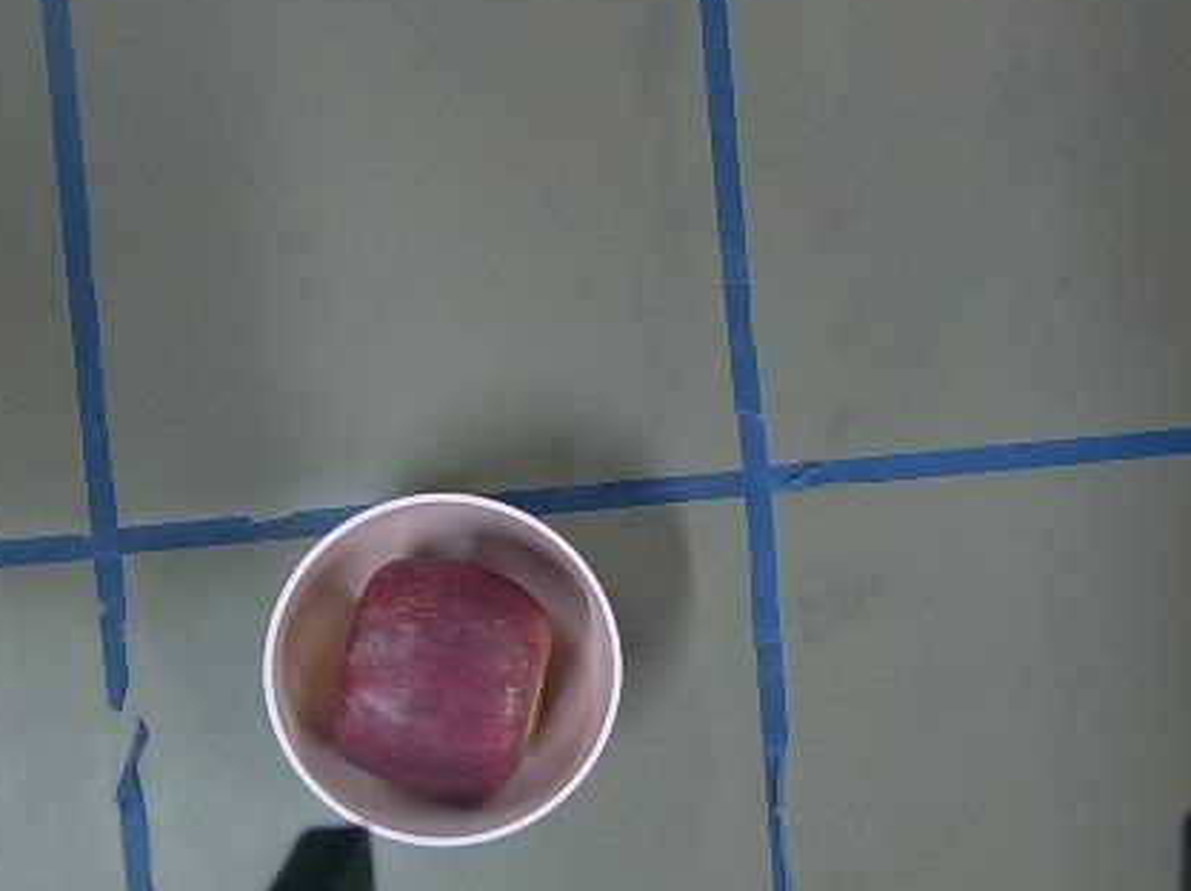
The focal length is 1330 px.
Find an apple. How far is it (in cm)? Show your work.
Position in the image: (446, 661)
Opposite edges: (418, 792), (466, 563)
Span in the image = √((466 − 418)² + (792 − 563)²) = 234 px
Actual span ≈ 7.9 cm
Depth = focal length × actual span ÷ span in the image = 1330 × 7.9 ÷ 234 = 44.9 cm
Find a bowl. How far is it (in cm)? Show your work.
Position in the image: (484, 532)
Opposite edges: (264, 669), (621, 669)
Span in the image = 621 − 264 = 357 px
Actual span ≈ 12.0 cm
Depth = focal length × actual span ÷ span in the image = 1330 × 12.0 ÷ 357 = 44.7 cm
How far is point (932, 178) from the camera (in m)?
0.506
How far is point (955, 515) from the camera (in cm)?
50.8
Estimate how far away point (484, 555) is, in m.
0.483
